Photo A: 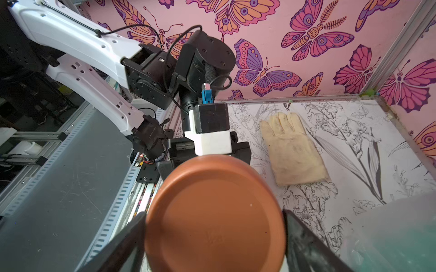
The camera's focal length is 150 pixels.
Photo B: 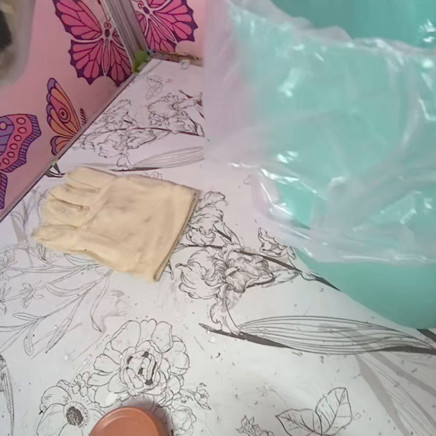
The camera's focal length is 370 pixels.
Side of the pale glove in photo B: left.
